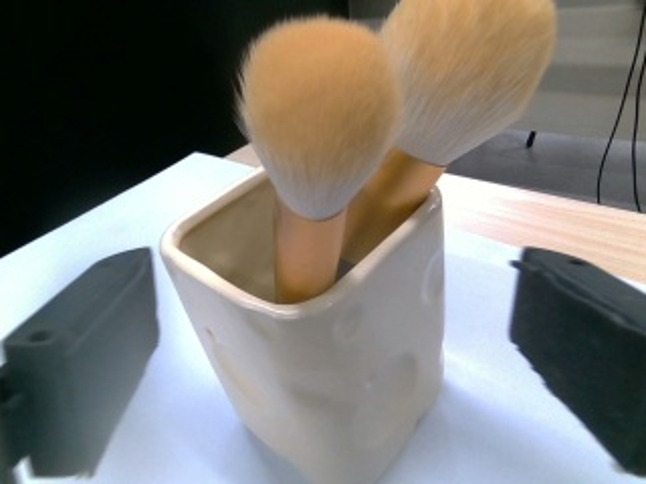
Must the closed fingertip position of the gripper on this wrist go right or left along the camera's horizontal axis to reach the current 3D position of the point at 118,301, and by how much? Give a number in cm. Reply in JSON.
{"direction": "left", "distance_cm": 3.7}

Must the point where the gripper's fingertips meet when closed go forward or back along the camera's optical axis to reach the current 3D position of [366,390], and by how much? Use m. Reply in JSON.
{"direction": "forward", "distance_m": 0.030}

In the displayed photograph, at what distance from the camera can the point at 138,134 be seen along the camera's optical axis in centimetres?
107.3

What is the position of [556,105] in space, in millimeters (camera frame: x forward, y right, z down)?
(1231, 634, -372)

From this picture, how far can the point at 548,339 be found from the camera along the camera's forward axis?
89mm

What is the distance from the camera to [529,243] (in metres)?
0.313

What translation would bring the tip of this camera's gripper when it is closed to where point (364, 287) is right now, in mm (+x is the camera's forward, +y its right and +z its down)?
(10, 10, 4)

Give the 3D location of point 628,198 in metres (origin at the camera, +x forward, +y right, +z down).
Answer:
(1.287, 0.861, -0.123)

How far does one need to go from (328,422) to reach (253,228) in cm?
8.5

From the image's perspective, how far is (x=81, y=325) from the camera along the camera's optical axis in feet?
0.210

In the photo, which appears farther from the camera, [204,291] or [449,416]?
[449,416]

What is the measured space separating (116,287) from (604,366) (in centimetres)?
8.5

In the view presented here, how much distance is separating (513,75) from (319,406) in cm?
10.9

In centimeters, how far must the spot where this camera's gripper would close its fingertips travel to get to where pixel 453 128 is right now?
5.2

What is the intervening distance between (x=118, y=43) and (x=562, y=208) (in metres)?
0.996

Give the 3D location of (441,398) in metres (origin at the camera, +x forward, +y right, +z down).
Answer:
(0.207, 0.055, 0.073)

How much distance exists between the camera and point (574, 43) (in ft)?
3.698

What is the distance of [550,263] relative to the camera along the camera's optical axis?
91 millimetres

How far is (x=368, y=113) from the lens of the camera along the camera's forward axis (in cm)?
7.6

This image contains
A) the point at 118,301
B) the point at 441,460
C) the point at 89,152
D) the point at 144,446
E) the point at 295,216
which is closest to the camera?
the point at 118,301

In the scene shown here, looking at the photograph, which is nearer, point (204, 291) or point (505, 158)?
point (204, 291)

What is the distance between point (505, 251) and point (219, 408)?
0.195 m

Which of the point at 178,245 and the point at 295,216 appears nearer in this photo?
the point at 295,216

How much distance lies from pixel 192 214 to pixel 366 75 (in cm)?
10.6

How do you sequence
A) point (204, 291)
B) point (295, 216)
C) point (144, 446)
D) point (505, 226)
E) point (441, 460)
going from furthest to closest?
point (505, 226)
point (144, 446)
point (441, 460)
point (204, 291)
point (295, 216)

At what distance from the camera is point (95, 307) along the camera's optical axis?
6.9 centimetres

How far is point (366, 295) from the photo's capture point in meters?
0.125
